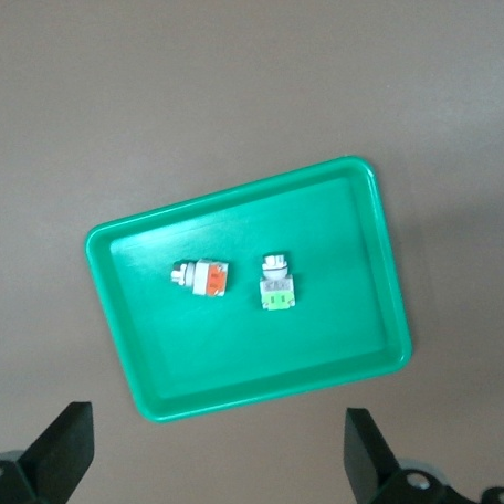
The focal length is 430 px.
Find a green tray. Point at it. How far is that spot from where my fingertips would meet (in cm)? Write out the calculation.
Where the fingertips would meet: pixel (219, 431), depth ≈ 16.4 cm
Green tray: pixel (197, 354), depth ≈ 53.3 cm
Ahead = object depth - fingertip depth = 53.3 - 16.4 = 36.9 cm
Right of the fingertips ≈ -5.1 cm
Down from the fingertips ≈ 4.2 cm
Total distance = √(ahead² + right² + down²) = √(36.9² + (-5.1)² + 4.2²) = 37.5 cm
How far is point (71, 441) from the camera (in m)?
0.132
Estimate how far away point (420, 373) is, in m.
0.520
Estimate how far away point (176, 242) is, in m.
0.509
